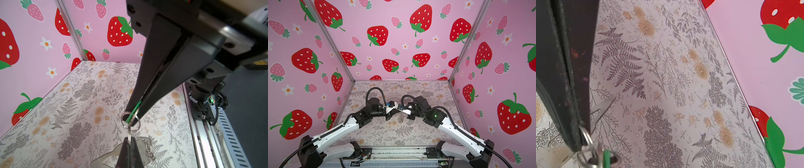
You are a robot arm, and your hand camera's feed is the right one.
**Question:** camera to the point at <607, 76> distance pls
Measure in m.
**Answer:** 0.410 m

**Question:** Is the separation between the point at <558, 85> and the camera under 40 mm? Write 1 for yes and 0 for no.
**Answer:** 0

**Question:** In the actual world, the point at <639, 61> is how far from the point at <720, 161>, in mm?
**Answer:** 256 mm

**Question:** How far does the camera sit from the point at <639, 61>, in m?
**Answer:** 0.474 m

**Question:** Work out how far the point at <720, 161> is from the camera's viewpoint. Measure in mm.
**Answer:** 536 mm

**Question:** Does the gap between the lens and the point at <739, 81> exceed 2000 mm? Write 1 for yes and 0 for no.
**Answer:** 0

